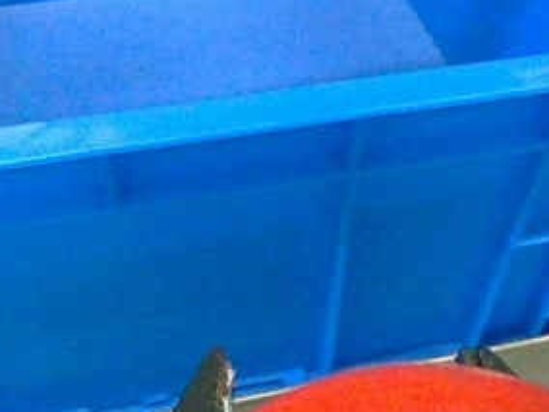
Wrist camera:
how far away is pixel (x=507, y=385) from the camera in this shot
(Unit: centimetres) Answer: roughly 8.1 centimetres
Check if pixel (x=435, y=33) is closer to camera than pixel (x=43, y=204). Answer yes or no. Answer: no
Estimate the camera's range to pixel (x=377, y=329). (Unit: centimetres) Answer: roughly 29.1 centimetres
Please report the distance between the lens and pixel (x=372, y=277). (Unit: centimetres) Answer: roughly 26.3 centimetres
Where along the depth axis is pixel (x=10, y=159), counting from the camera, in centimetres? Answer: roughly 18.4 centimetres
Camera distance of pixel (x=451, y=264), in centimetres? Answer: roughly 26.9 centimetres
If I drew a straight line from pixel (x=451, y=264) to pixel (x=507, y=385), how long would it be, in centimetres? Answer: roughly 19.2 centimetres
